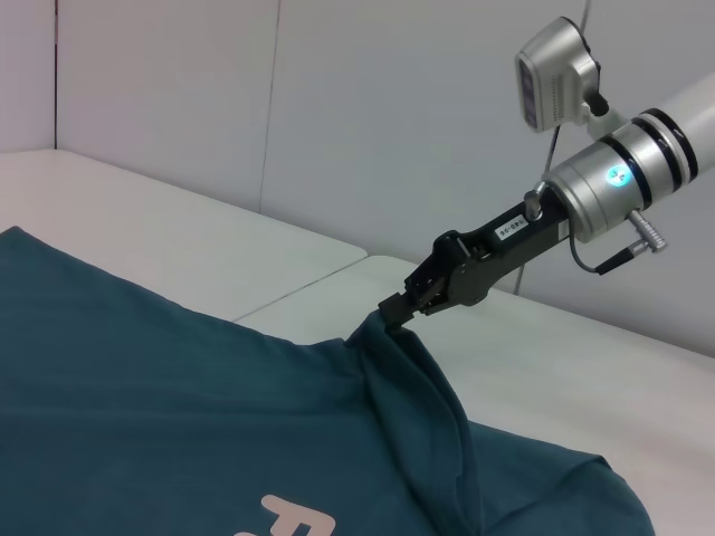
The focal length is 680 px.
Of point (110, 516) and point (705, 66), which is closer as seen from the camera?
point (110, 516)

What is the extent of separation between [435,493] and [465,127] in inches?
20.14

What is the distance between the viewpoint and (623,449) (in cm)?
52.6

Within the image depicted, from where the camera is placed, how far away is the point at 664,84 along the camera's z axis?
0.724 metres

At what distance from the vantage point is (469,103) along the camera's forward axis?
2.664 feet

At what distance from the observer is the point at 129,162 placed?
1047 mm

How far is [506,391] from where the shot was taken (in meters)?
0.583

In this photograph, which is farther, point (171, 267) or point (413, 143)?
point (413, 143)

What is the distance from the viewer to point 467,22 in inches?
31.10

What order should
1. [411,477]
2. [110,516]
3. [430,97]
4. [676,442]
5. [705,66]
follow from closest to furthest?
[110,516] → [411,477] → [676,442] → [705,66] → [430,97]

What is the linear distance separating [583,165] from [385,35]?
45.0 centimetres

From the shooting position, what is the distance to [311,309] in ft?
2.222

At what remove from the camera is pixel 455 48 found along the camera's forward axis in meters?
0.803

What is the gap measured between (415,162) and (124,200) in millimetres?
386

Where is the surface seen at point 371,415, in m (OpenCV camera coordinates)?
(0.015, 0.105, 0.494)

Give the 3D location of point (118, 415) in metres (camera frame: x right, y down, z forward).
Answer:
(-0.150, 0.094, 0.446)

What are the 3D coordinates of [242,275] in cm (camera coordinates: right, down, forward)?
(-11.6, 0.4, 73.3)

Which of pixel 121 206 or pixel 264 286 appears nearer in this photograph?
pixel 264 286

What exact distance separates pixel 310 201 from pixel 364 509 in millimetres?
585

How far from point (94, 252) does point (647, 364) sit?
1.894ft

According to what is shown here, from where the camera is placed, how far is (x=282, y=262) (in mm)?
790

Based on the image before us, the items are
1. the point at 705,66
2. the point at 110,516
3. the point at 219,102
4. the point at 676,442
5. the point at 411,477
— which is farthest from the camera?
the point at 219,102

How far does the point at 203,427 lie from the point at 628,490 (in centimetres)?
28.1
